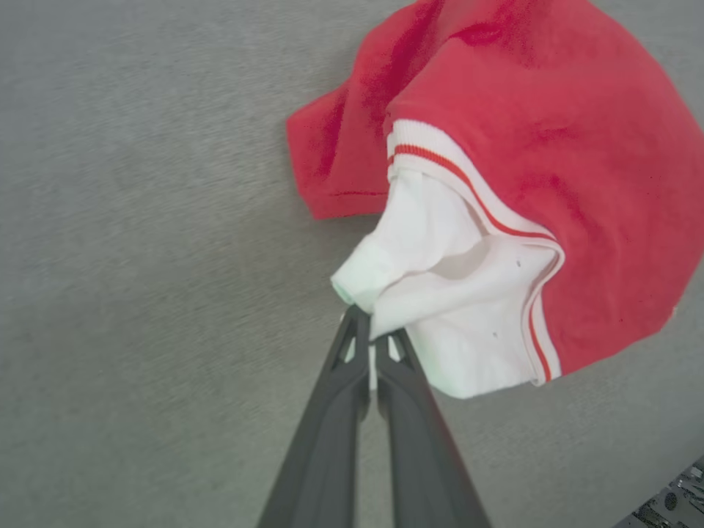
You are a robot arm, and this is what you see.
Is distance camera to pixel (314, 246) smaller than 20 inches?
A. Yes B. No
A
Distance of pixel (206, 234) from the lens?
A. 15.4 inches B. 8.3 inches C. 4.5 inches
B
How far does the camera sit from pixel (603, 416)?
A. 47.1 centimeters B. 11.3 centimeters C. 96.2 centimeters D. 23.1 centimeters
D
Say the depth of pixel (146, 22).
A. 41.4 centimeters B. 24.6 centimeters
B
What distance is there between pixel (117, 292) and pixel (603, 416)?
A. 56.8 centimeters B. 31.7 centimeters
B
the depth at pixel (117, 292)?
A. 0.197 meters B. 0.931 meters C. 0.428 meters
A
